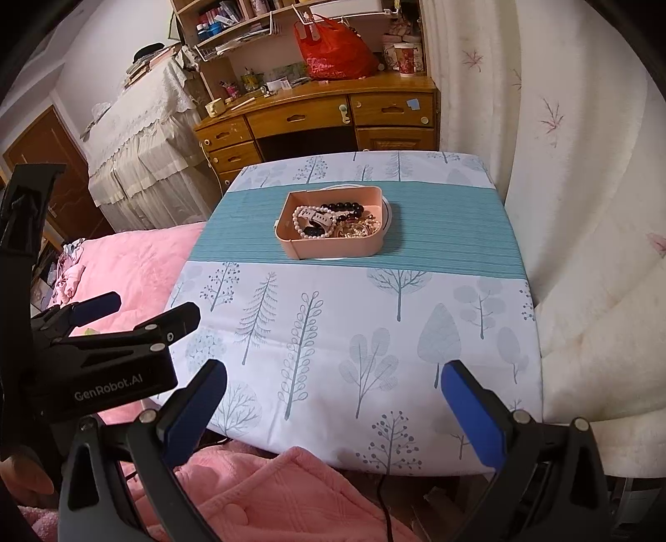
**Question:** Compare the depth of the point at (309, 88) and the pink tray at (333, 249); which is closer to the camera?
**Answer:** The pink tray at (333, 249).

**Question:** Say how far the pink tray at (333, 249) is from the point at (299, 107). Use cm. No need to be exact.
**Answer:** 87 cm.

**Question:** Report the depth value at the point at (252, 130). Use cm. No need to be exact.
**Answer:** 102 cm.

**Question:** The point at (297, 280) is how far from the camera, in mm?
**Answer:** 413 mm.

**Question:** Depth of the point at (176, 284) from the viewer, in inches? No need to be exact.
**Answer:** 19 in.

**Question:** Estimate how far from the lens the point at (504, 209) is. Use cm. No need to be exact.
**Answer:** 41 cm.

